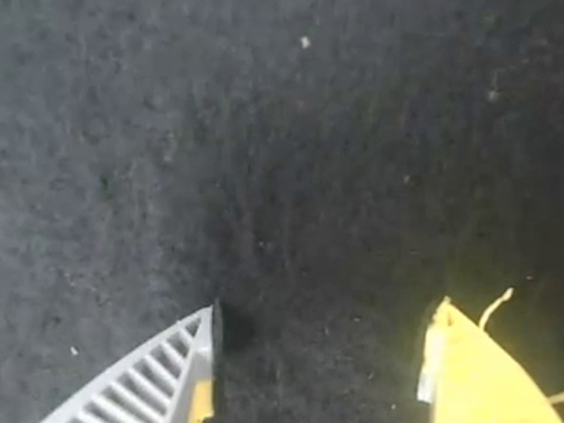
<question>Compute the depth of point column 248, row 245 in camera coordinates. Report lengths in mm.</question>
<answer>approx. 112 mm</answer>
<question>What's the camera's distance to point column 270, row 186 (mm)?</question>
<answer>approx. 109 mm</answer>
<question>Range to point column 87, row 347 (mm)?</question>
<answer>approx. 118 mm</answer>
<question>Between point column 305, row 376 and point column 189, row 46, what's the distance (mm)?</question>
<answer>approx. 61 mm</answer>
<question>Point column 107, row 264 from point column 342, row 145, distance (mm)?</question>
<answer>approx. 44 mm</answer>
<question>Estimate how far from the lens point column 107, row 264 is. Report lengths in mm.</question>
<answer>approx. 112 mm</answer>
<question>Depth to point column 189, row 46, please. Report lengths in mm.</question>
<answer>approx. 101 mm</answer>
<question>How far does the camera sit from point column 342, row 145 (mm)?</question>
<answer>approx. 107 mm</answer>
